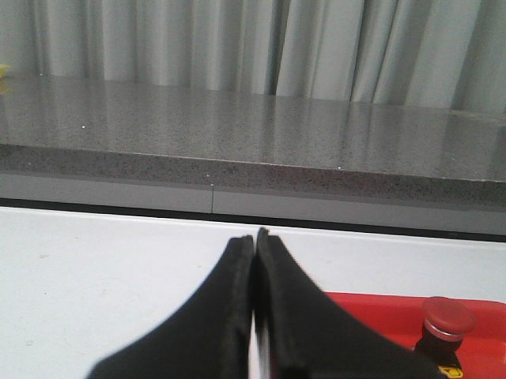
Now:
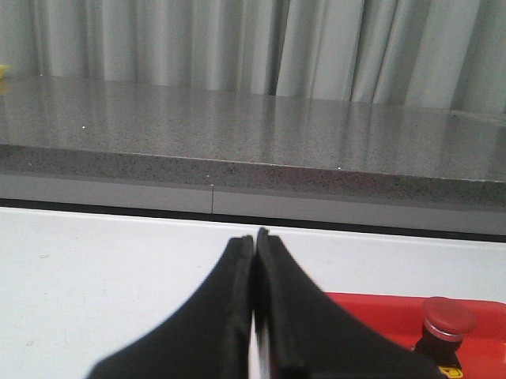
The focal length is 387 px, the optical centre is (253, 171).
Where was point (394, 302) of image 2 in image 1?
[395, 301]
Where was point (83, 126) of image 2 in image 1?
[83, 126]
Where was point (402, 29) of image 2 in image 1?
[403, 29]
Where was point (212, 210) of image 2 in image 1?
[212, 210]
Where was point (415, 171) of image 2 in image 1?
[415, 171]
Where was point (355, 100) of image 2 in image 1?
[355, 100]
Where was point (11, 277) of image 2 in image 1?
[11, 277]
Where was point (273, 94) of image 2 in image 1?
[273, 94]
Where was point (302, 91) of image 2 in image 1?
[302, 92]
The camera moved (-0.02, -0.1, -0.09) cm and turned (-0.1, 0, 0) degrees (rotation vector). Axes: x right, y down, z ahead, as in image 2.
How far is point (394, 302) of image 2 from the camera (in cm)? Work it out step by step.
Match in image 1: (395, 301)
Lens distortion: small
Corrected for the turn = (395, 301) rotated by (0.1, 0, 0) degrees = (395, 300)
Shift in y = 300 − 302 = -2 px, too small to triangulate
Estimated depth ≈ 38.3 cm
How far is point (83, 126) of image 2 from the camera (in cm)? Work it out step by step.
Match in image 1: (83, 126)
Lens distortion: small
Corrected for the turn = (83, 126) rotated by (0.1, 0, 0) degrees = (83, 125)
Shift in y = 125 − 126 = -1 px, too small to triangulate
Estimated depth ≈ 65.0 cm
